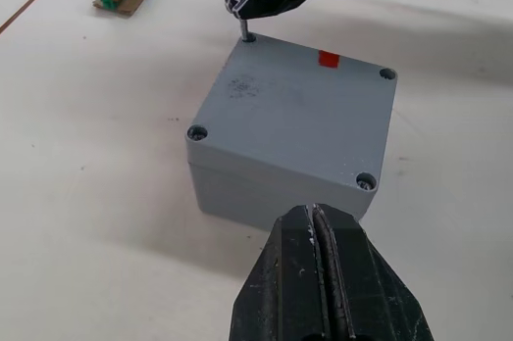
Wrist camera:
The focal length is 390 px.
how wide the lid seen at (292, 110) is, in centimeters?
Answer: Somewhere near 7.3 cm.
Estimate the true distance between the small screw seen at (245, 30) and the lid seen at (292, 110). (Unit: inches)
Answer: roughly 2.0 in
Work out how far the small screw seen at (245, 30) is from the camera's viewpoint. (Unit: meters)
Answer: About 0.177 m from the camera.
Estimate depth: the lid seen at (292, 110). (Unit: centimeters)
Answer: Approximately 15.6 cm.
